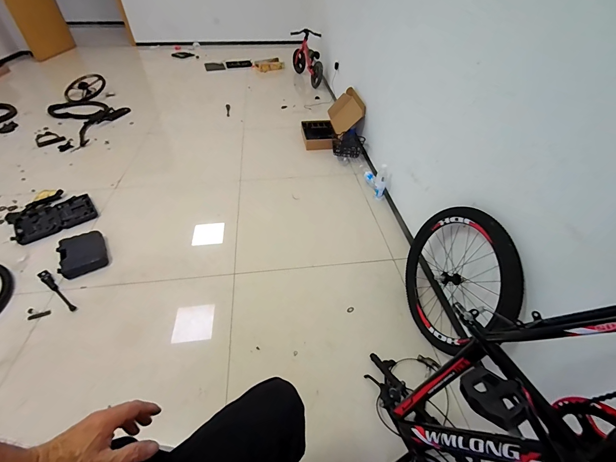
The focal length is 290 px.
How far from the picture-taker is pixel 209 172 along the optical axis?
2030mm

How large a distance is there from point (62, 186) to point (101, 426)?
2006 millimetres

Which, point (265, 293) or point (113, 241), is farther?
point (113, 241)

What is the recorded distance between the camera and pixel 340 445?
0.903m

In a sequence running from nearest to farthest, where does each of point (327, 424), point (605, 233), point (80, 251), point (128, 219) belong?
point (605, 233), point (327, 424), point (80, 251), point (128, 219)

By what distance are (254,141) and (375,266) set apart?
1458 mm

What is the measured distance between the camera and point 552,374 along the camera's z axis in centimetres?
81.1

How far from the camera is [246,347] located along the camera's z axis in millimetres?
1136

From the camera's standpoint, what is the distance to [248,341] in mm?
1155

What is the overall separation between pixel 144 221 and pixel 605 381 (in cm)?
193.2

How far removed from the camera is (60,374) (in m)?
1.038

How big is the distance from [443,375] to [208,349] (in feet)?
2.652

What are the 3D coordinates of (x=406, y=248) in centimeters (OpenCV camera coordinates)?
(51.4, 9.2, 153.5)

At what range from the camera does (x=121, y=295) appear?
4.271ft

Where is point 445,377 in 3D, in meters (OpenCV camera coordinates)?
(0.340, 0.362, 0.727)

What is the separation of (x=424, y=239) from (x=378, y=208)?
59.2cm

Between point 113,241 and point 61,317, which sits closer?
point 61,317

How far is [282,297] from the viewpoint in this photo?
1.331 m

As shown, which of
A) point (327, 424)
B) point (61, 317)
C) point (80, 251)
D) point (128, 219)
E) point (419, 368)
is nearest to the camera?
point (327, 424)

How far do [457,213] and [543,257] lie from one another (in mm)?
344

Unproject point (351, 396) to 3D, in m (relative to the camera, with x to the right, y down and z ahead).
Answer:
(0.148, 0.569, 1.009)

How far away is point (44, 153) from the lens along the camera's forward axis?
2119 mm

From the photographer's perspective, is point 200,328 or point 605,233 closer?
point 605,233
